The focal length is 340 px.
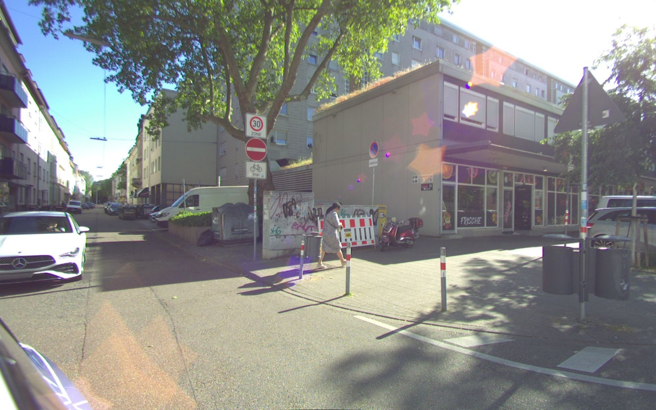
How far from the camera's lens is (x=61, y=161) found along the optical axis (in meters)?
60.8

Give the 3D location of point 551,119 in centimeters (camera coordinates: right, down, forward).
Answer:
(1303, -467, 1946)

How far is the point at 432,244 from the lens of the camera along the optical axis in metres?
13.6

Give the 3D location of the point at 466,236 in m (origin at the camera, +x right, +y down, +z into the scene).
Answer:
(6.27, 1.41, 14.94)

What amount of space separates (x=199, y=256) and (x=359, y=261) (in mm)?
5908

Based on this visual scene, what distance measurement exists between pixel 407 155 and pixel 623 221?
8089 millimetres

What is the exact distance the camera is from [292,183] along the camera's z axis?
2511 cm

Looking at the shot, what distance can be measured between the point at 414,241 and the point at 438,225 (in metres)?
3.68

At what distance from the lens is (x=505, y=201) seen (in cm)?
1667

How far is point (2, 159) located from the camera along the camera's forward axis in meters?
25.0

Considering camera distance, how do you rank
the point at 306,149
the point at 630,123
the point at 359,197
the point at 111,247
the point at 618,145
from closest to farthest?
1. the point at 630,123
2. the point at 618,145
3. the point at 111,247
4. the point at 359,197
5. the point at 306,149

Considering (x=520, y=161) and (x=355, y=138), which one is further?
(x=355, y=138)

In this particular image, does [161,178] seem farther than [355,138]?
Yes

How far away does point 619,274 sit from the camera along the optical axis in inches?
160

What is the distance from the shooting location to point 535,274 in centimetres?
777

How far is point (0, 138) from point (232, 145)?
17.9m

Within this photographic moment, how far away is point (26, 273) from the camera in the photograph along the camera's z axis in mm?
6197

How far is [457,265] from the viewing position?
890cm

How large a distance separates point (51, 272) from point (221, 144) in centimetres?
3432

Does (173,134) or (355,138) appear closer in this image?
(355,138)

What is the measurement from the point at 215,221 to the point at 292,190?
1172 centimetres

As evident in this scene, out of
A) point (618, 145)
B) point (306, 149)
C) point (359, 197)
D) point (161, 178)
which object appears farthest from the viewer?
point (161, 178)

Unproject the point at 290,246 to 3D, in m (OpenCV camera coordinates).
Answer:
(-0.89, 1.14, 9.47)
